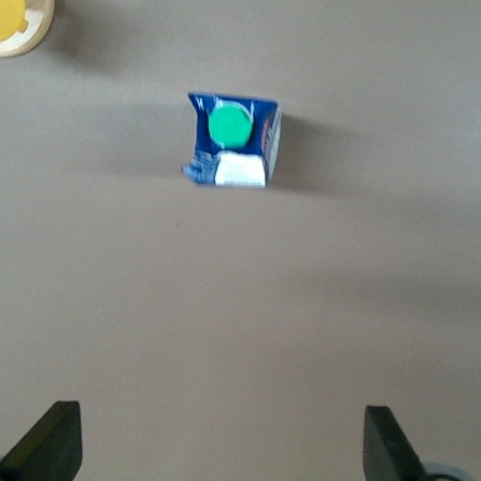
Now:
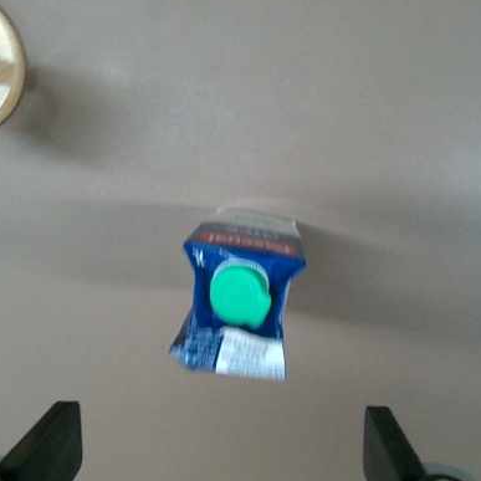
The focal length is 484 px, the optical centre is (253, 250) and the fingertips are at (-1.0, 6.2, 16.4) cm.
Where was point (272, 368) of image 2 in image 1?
[255, 177]
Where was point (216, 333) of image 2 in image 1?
[215, 158]
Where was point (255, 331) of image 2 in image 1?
[241, 150]
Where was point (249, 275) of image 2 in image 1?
[235, 109]
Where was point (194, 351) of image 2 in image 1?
[199, 170]
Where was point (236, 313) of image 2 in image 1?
[227, 138]
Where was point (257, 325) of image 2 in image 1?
[243, 144]
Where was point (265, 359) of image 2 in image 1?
[250, 171]
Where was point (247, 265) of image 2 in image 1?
[235, 106]
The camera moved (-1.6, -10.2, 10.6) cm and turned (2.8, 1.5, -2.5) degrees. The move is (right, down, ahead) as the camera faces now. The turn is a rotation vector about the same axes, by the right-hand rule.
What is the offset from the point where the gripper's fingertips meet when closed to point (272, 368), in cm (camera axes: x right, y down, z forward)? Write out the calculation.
In image 1: (255, 177)
Lens distortion: small
With the camera's turn undone = (255, 177) rotated by (-2.8, -1.5, 2.5) degrees = (245, 201)
Shift in y = 201 - 368 = -167 px
Pixels from centre = 201 - 250 = -49 px
Depth = (focal length * move down - pixels from centre * move ahead) / shift = (484 * (-10.2) - (-49) * 10.6) / (-167) = (-4936.8 - (-519.4)) / (-167) = -4417.4 / (-167) = 26.5 cm
Right of the camera = (x - centre x) * depth / focal length = (272 - 253) * 26.5 / 484 = 1.0 cm
Down from the camera = (y - centre y) * depth / focal length = (368 - 250) * 26.5 / 484 = 6.5 cm
Offset = (right, down, depth) - fingertips = (1.0, 6.5, 26.5) - (-1.0, 6.2, 16.4) = (2.0, 0.3, 10.1) cm
Would the fingertips close on that exact spot? no
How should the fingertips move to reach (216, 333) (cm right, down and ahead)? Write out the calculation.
In image 1: (215, 158)
Lens distortion: small
With the camera's turn undone = (215, 158) rotated by (-2.8, -1.5, 2.5) degrees = (206, 180)
Shift in y = 180 - 333 = -153 px
Pixels from centre = 180 - 250 = -70 px
Depth = (focal length * move down - pixels from centre * move ahead) / shift = (484 * (-10.2) - (-70) * 10.6) / (-153) = (-4936.8 - (-742)) / (-153) = -4194.8 / (-153) = 27.4 cm
Right of the camera = (x - centre x) * depth / focal length = (216 - 253) * 27.4 / 484 = -2.1 cm
Down from the camera = (y - centre y) * depth / focal length = (333 - 250) * 27.4 / 484 = 4.7 cm
Offset = (right, down, depth) - fingertips = (-2.1, 4.7, 27.4) - (-1.0, 6.2, 16.4) = (-1.1, -1.5, 11.0) cm
Would the fingertips close on that exact spot? no
